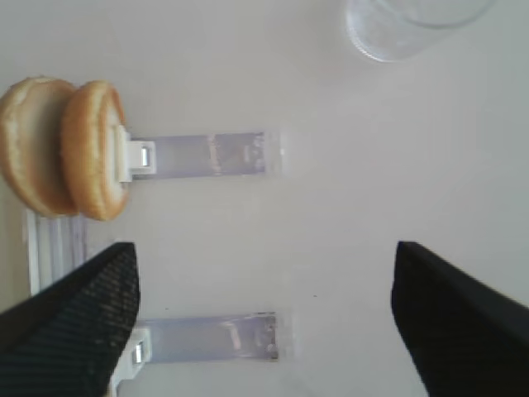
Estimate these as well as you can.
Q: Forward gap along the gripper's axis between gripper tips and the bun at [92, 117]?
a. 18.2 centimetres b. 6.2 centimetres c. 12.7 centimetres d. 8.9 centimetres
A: c
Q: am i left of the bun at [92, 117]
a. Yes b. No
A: b
